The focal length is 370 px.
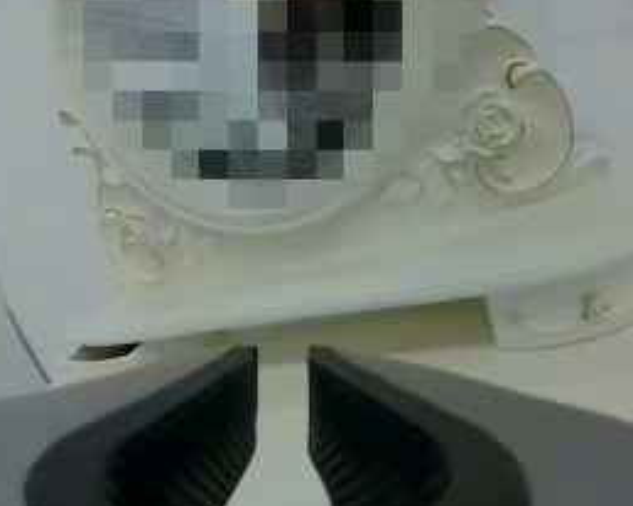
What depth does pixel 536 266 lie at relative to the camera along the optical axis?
283 millimetres

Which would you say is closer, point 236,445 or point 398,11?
point 236,445

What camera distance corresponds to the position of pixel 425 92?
34.2 centimetres

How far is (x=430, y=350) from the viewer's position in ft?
1.249

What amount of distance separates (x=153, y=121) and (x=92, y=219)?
0.692 ft

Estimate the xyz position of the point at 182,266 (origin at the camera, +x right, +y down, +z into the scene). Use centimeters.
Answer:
(-19.7, 2.5, 53.5)

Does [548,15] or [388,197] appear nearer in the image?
[548,15]

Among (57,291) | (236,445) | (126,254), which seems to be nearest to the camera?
(236,445)

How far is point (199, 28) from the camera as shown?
0.399 metres

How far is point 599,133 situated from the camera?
32.4 centimetres

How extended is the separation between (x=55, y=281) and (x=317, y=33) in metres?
0.752

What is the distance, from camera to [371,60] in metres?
0.365

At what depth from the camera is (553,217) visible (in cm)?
37.2

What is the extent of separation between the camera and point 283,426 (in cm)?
36.1

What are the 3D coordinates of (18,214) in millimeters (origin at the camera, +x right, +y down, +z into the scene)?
(-655, -54, 672)

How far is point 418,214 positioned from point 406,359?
0.516ft

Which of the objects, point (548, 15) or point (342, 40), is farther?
point (342, 40)

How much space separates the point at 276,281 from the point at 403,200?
18.9cm

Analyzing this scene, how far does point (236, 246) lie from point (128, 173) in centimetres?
19.1

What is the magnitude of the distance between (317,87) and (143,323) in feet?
1.209

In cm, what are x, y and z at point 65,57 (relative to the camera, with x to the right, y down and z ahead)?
(-38.0, -27.8, 42.8)

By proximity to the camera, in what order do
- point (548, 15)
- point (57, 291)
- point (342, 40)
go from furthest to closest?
point (57, 291), point (342, 40), point (548, 15)

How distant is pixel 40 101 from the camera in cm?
50.6
